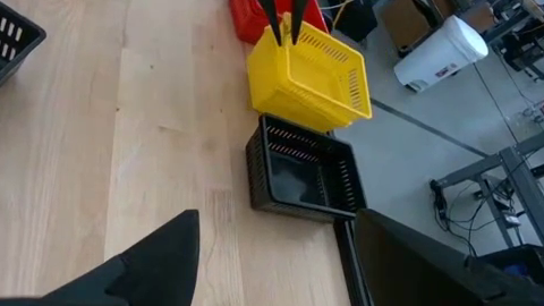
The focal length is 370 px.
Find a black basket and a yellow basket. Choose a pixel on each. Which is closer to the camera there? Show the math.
Black basket: pixel (302, 164), depth: about 50.6 cm
Yellow basket: pixel (289, 83), depth: about 45.0 cm
Depths: 45.0 < 50.6
Closer to the camera: yellow basket
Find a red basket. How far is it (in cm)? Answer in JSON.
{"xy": [246, 10], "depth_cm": 54.2}
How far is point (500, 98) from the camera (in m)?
4.734
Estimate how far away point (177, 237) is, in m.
0.084
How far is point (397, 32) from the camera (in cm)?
343.7
